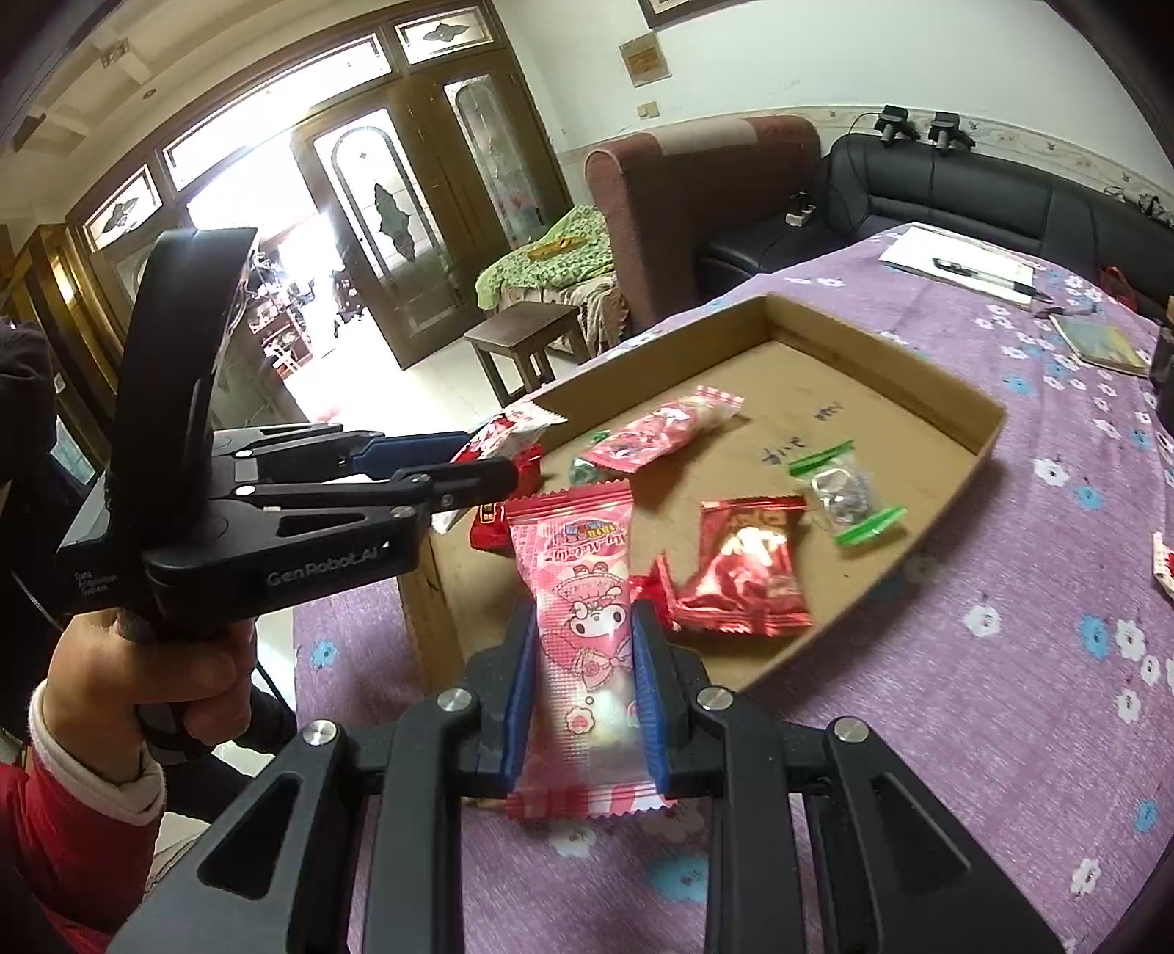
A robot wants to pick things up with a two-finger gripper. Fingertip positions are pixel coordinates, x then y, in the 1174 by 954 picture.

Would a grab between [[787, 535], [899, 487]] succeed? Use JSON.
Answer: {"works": false, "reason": "blocked"}

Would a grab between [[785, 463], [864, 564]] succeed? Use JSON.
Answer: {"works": true}

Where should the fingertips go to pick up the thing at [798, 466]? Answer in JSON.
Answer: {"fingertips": [[811, 452], [875, 567]]}

